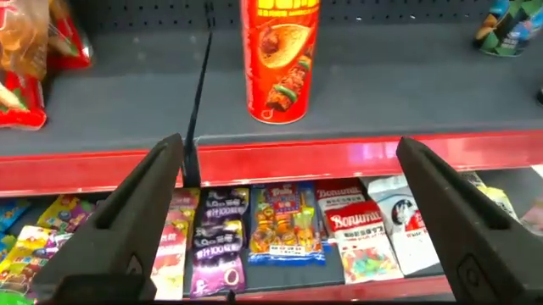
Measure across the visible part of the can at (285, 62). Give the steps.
Real size: about 6.0 cm
Edges: (244, 62), (311, 62)
Apparent size = 311 - 244 = 67 px
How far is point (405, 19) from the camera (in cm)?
48.7
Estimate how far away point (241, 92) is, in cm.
32.5
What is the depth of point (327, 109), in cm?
30.1
